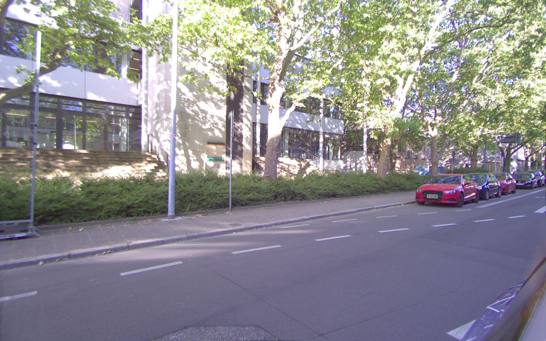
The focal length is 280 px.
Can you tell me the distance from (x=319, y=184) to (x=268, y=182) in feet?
9.92

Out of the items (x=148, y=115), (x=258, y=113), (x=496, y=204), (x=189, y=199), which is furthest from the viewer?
(x=258, y=113)

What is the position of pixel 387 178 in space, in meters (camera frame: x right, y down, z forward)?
(6.90, 0.66, 16.54)

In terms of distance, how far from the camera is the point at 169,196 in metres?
7.97

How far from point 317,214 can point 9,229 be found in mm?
7675

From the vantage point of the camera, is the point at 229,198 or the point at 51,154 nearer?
the point at 229,198

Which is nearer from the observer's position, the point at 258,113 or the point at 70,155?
the point at 70,155

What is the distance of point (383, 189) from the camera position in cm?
1593

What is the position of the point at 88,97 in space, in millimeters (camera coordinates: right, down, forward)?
(-11339, -4228, 17730)

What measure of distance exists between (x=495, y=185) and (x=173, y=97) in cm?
1733

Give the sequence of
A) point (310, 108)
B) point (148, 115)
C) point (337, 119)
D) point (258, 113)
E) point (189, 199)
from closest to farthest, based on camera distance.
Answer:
point (189, 199)
point (148, 115)
point (310, 108)
point (258, 113)
point (337, 119)

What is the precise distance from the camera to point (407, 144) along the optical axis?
47154 millimetres

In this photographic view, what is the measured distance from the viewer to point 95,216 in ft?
23.1

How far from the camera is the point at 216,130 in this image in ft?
59.4

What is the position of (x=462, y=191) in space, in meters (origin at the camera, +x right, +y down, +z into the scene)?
(8.26, 1.01, 12.06)

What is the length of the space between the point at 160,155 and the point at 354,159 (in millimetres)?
33674

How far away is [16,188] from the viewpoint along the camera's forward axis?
6.68 metres

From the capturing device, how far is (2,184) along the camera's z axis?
6.66 m

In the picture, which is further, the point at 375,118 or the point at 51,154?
the point at 375,118

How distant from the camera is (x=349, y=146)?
162 ft

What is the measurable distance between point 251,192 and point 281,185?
150cm

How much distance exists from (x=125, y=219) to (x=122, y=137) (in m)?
14.5

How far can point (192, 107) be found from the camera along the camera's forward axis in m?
17.0
